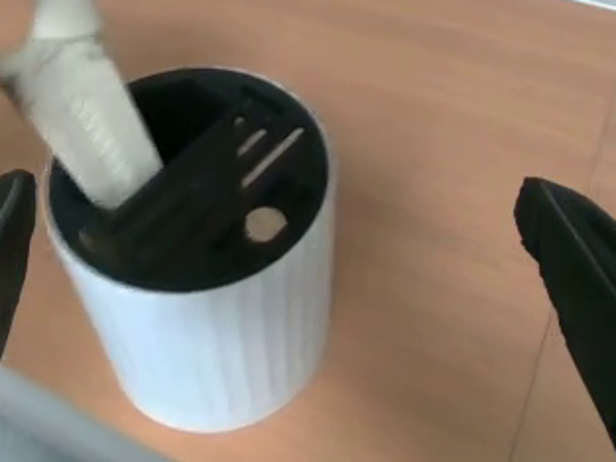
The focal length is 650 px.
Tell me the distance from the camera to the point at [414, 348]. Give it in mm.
466
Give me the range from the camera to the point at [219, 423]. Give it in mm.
411
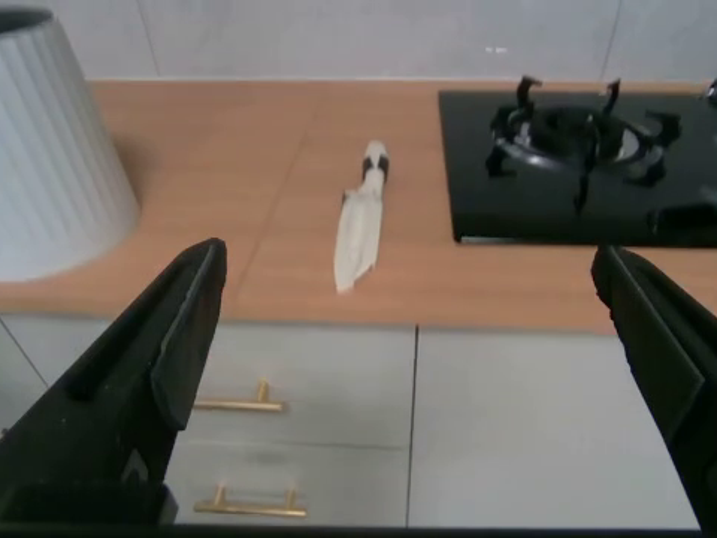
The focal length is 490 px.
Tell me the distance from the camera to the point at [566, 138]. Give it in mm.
550
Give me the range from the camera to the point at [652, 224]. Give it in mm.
440
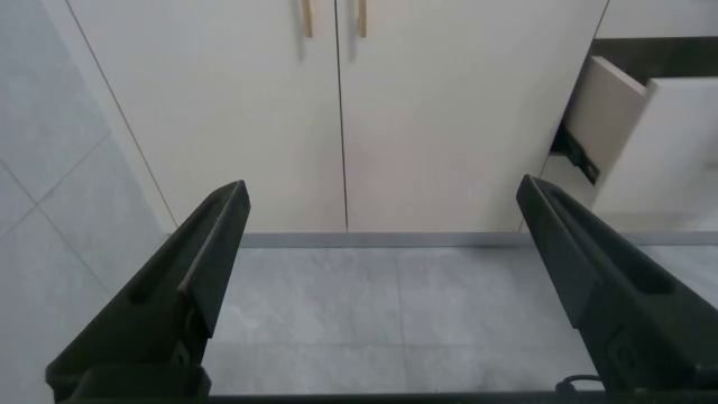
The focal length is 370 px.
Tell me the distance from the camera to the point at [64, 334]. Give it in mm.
565
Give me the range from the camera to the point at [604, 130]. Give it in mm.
577
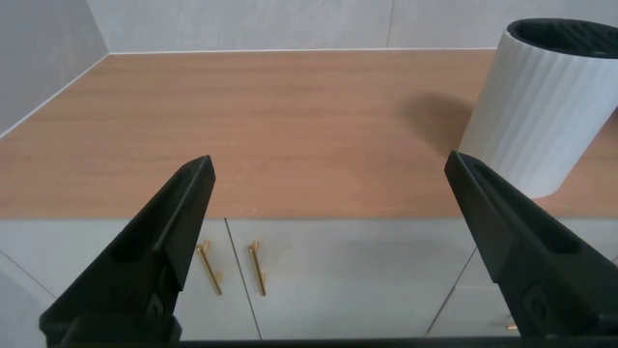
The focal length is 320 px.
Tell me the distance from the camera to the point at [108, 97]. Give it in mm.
659
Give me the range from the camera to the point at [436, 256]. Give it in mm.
483
